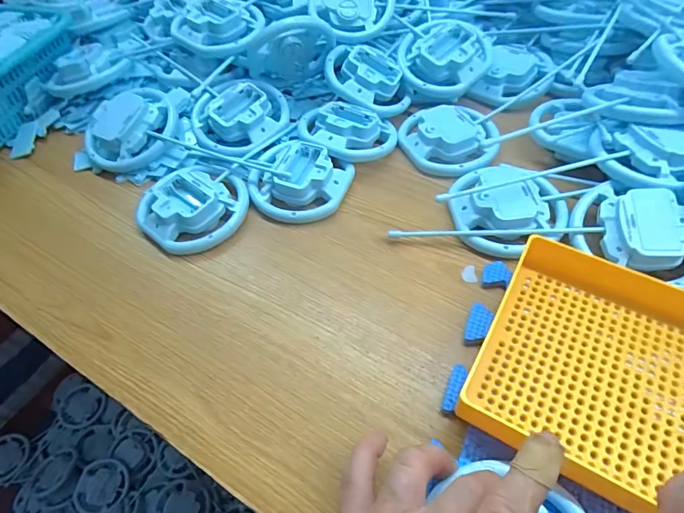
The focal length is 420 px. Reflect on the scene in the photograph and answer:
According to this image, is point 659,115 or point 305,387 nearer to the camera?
point 305,387

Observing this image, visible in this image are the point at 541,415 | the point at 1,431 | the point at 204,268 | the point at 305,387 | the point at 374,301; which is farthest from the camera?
the point at 1,431

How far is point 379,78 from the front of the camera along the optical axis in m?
0.469

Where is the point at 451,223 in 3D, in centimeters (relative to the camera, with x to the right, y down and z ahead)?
(10.2, -3.1, 39.1)

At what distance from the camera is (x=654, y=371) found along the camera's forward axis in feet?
0.915

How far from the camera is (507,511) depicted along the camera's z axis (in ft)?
0.589

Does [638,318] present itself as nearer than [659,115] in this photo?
Yes

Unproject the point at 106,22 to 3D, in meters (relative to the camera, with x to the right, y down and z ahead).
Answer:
(-0.345, -0.343, 0.612)

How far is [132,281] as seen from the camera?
369 mm

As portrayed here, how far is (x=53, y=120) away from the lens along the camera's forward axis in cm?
54.2

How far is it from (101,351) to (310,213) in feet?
0.688

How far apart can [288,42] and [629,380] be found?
44.8cm

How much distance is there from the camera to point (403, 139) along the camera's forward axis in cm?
46.0

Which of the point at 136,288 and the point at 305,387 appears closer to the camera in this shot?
the point at 305,387

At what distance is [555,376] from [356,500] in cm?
15.7

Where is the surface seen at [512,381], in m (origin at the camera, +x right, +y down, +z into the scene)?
(0.114, 0.084, 0.280)

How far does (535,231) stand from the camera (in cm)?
36.2

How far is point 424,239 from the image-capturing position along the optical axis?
0.381 metres

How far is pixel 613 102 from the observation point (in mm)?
383

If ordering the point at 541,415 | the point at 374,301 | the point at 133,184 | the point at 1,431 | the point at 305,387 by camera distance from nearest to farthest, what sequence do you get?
the point at 541,415 < the point at 305,387 < the point at 374,301 < the point at 133,184 < the point at 1,431

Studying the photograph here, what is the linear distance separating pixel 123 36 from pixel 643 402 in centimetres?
75.5

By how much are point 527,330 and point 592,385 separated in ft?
0.169

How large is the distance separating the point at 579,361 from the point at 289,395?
202mm
